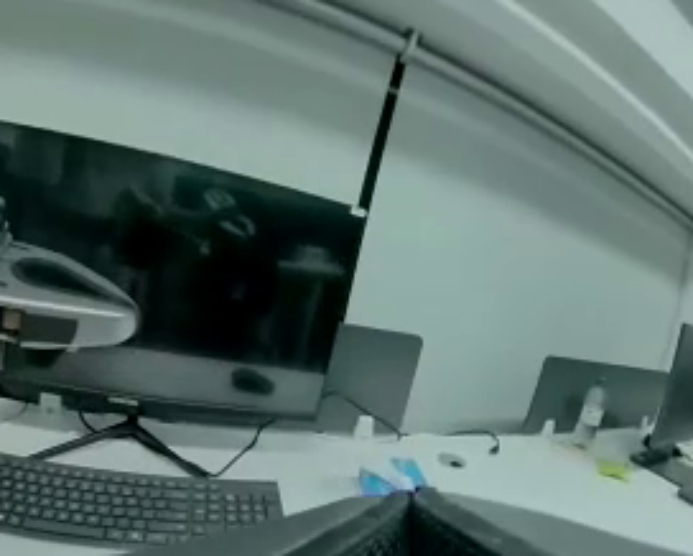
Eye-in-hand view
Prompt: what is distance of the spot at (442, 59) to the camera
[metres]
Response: 1.000 metres

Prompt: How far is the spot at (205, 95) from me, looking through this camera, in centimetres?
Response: 88.6 centimetres

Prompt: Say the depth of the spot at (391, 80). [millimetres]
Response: 1010 millimetres

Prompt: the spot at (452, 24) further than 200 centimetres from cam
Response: no

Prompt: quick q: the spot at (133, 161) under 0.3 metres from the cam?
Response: no

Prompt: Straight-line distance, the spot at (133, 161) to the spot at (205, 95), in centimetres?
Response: 48.3 centimetres

